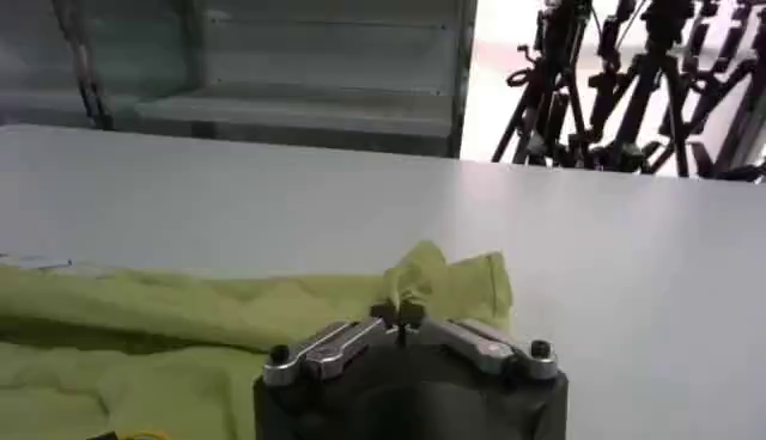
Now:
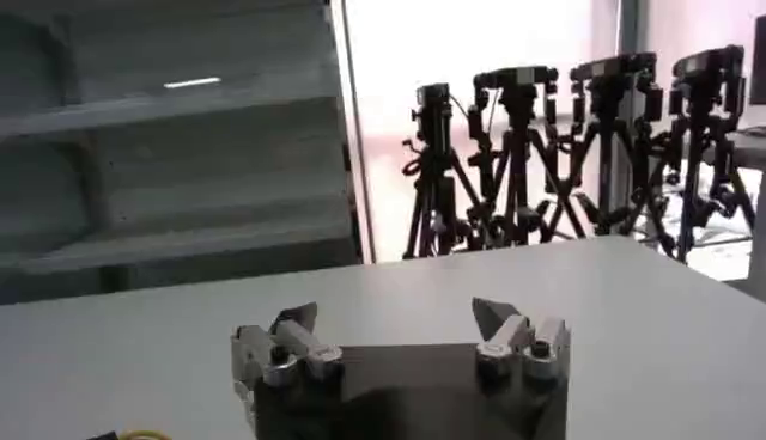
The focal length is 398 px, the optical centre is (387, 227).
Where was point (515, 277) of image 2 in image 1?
[655, 203]
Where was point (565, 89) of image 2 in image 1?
[726, 13]
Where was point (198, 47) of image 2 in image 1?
out of view
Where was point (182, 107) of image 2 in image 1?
out of view
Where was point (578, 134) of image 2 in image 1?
[720, 72]
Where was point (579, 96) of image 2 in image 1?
[740, 25]
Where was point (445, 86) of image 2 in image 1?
out of view
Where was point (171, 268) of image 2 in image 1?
[257, 139]
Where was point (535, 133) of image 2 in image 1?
[674, 62]
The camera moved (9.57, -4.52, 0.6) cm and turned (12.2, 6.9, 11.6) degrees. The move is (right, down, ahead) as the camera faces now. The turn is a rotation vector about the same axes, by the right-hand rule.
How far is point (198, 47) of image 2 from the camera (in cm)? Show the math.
In image 1: out of view, so can't triangulate
Estimated depth ≈ 129.4 cm
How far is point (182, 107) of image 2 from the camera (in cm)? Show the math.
In image 1: out of view, so can't triangulate
Estimated depth ≈ 95.3 cm
